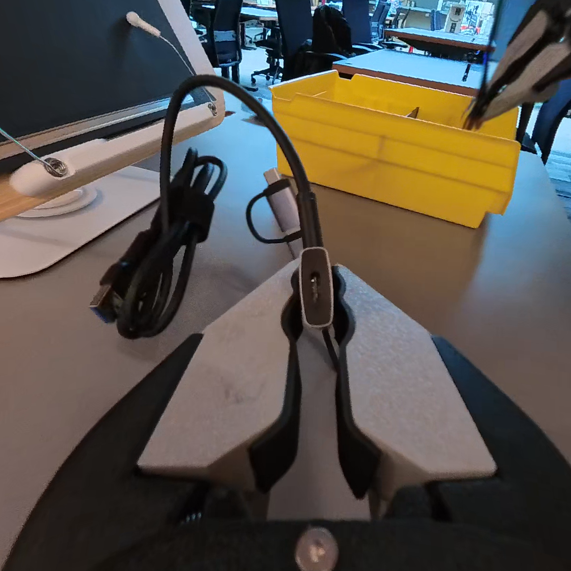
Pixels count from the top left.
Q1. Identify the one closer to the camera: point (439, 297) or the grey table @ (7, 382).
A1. The grey table @ (7, 382)

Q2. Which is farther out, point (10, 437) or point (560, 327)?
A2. Point (560, 327)

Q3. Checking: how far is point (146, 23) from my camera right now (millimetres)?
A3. 336 millimeters

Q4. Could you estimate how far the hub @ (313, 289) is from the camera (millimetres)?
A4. 107 millimeters

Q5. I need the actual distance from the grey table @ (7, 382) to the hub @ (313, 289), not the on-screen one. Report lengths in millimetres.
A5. 208 millimeters

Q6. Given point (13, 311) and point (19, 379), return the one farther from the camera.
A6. Point (13, 311)

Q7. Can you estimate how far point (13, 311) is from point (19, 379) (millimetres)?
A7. 66 millimeters

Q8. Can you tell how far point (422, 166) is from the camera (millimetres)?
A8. 390 millimeters

